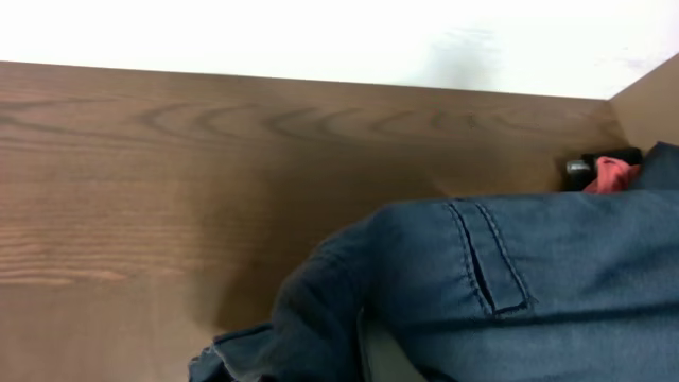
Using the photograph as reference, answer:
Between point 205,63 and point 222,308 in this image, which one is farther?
point 205,63

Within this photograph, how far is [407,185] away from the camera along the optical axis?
24.92 inches

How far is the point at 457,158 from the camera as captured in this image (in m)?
0.69

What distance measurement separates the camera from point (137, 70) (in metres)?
0.58

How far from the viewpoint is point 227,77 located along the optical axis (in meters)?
0.62

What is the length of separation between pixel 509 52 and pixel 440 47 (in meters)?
0.15

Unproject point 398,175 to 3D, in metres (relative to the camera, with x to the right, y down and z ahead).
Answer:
(0.103, -0.029, 0.636)

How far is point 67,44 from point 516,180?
0.82 m

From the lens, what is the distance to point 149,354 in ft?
1.41

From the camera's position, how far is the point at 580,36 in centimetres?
66.6

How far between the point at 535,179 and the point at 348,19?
501 mm

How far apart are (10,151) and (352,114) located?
20.84 inches

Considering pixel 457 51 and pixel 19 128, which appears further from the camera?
pixel 457 51

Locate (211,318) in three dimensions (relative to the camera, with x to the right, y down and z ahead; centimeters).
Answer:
(-17.7, 17.3, 46.4)

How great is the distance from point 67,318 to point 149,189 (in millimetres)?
191

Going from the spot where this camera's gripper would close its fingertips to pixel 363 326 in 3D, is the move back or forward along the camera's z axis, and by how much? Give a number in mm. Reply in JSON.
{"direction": "back", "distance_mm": 23}

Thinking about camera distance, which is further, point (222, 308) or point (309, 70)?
point (309, 70)

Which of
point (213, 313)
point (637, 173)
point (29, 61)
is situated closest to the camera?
point (213, 313)

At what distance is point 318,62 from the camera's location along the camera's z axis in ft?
2.07

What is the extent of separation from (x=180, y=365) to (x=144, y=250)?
6.32 inches

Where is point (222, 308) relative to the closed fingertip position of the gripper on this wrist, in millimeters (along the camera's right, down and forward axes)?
(-165, 127, 377)

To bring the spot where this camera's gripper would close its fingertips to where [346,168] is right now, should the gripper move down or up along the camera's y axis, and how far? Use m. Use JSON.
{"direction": "up", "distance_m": 0.075}

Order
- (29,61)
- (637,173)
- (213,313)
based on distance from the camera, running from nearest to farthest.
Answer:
(213,313) < (29,61) < (637,173)

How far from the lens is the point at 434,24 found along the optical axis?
588 millimetres

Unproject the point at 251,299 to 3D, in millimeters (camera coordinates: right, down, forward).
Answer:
(-128, 154, 487)

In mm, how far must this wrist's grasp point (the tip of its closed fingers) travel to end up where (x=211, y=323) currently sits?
432

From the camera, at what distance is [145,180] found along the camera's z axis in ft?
1.68
